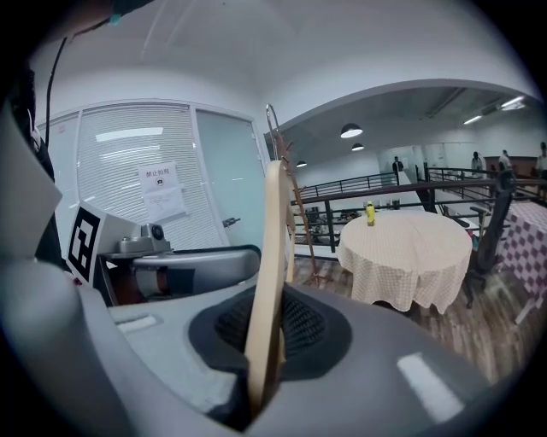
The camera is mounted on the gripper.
**Question:** What's the depth of the yellow bottle located at (369, 212) in this frame?
**Answer:** About 0.95 m.

**Question:** Compute the depth of the spot at (362, 240) in camera coordinates.
**Answer:** About 0.82 m.

**Question:** Camera-to-spot at (324, 263) range?
**Answer:** About 1.89 m.

**Question:** how far away is the yellow bottle located at (369, 212) from the spot at (208, 221)
**Answer:** About 1.49 m.

**Question:** From the camera's point of view, which is nearer: the spot at (354, 134) or the spot at (257, 136)?
**Answer:** The spot at (257, 136).

**Question:** depth of the spot at (248, 129)
**Answer:** About 1.71 m.

